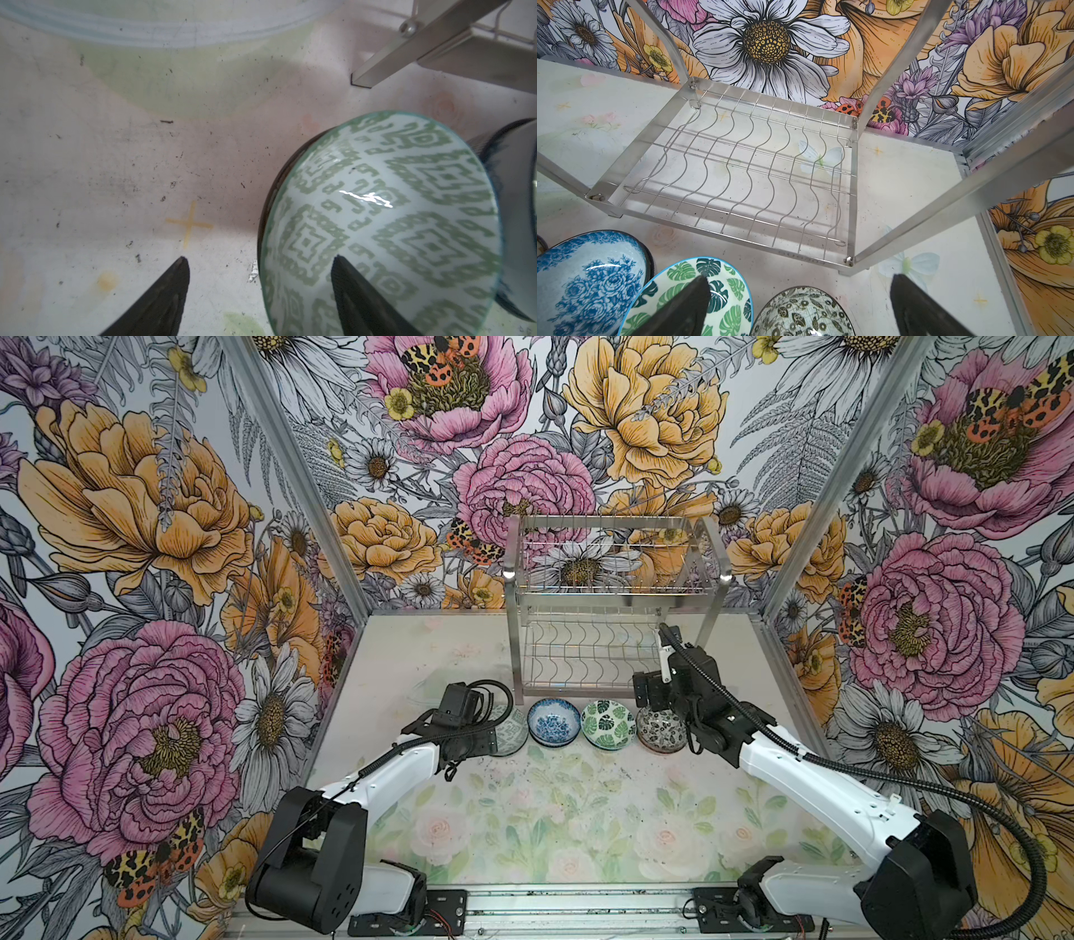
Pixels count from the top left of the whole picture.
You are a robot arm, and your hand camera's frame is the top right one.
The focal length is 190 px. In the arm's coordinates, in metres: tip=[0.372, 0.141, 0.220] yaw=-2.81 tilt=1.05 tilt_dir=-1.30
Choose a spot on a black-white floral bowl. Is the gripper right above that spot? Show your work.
Black-white floral bowl: pixel (801, 314)
Where the gripper would land: (785, 298)
Offset right in the image ~ 0.023 m
Offset up in the image ~ -0.015 m
Image right, in the arm's axes = (cos(yaw), sin(yaw)) = (cos(-2.81), sin(-2.81)) = (-0.946, -0.326)
Image up, in the arm's axes = (-sin(yaw), cos(yaw)) = (0.326, -0.946)
Move = offset right * image right + offset up * image up = 0.023 * (-0.946, -0.326) + (-0.015) * (0.326, -0.946) = (-0.027, 0.007) m
Goal = tip + move = (0.372, 0.141) + (-0.027, 0.007) = (0.345, 0.148) m
Length of the move = sqrt((-0.027)**2 + 0.007**2) = 0.028 m
Lined up (within 0.02 m)? 0.028 >= 0.02, so no
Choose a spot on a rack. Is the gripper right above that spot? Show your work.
Rack: pixel (723, 224)
Where the gripper would land: (785, 298)
Offset right in the image ~ -0.104 m
Offset up in the image ~ 0.103 m
Image right, in the arm's axes = (cos(yaw), sin(yaw)) = (cos(-2.81), sin(-2.81)) = (-0.946, -0.326)
Image up, in the arm's axes = (-sin(yaw), cos(yaw)) = (0.326, -0.946)
Move = offset right * image right + offset up * image up = -0.104 * (-0.946, -0.326) + 0.103 * (0.326, -0.946) = (0.132, -0.064) m
Goal = tip + move = (0.372, 0.141) + (0.132, -0.064) = (0.504, 0.077) m
Length of the move = sqrt(0.132**2 + (-0.064)**2) = 0.147 m
Lined up (within 0.02 m)? 0.147 >= 0.02, so no
